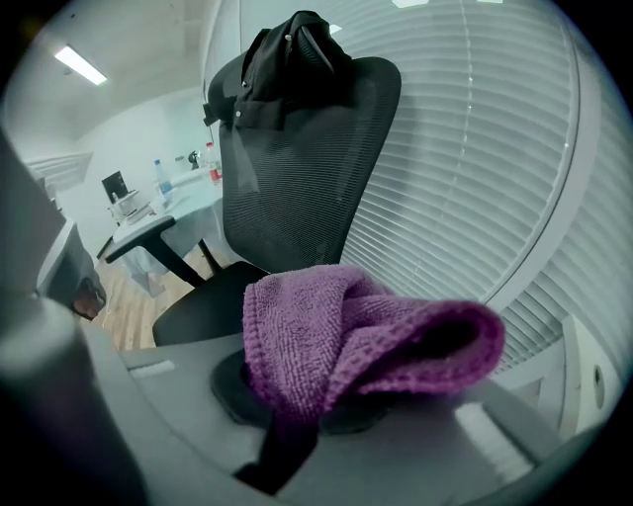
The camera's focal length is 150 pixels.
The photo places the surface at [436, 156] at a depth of 7.3in.
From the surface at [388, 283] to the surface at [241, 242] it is 18.9in.
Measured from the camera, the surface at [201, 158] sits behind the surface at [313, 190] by 13.8in.
